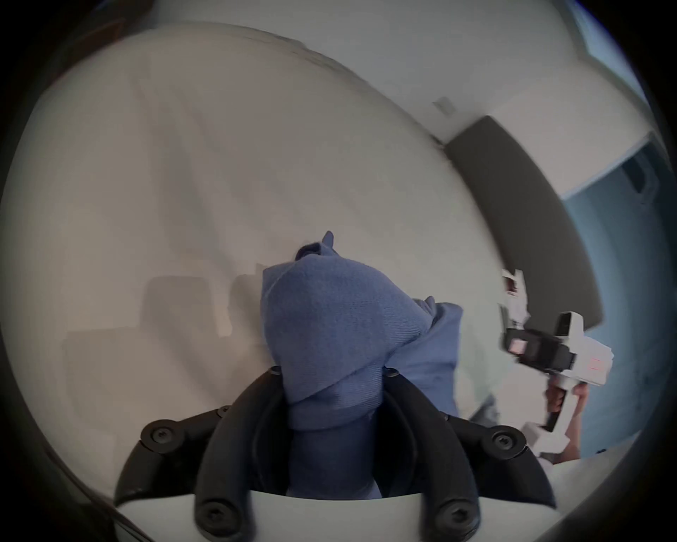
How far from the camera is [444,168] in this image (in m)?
0.760

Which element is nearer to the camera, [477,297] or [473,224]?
[477,297]

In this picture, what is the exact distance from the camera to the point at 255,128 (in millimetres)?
204

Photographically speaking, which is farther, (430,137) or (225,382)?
(430,137)

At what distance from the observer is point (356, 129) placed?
37.2cm

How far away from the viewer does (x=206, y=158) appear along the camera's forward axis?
0.152m

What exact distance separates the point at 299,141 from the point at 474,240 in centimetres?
59.4

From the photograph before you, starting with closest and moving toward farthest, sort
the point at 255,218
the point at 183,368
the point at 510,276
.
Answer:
the point at 183,368
the point at 255,218
the point at 510,276

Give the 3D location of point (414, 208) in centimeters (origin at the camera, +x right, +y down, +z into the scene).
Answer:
(14.5, -12.3, 35.6)

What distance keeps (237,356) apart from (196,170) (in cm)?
16.8

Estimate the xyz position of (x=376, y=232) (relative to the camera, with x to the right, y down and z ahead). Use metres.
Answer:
(0.049, -0.051, 0.255)

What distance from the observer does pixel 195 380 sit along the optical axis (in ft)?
0.322

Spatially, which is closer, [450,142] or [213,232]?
[213,232]

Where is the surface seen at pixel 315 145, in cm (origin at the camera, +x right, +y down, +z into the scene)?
(-3.4, -18.6, 25.8)

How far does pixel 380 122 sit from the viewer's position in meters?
0.512

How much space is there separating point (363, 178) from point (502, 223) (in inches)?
41.66

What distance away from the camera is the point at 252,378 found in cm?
12.1

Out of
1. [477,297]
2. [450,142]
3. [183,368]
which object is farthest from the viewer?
[450,142]

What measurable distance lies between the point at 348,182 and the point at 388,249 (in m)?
0.109

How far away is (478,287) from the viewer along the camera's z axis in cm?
42.9

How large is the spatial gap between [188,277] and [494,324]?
64.6cm

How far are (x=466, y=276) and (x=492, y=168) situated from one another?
107.6 cm

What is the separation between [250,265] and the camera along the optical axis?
0.149m
